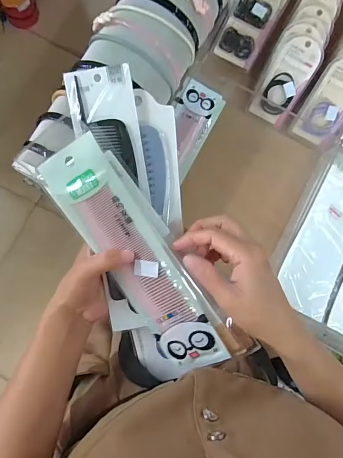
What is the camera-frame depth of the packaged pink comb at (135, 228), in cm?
34.0
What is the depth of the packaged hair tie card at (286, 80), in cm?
58.5
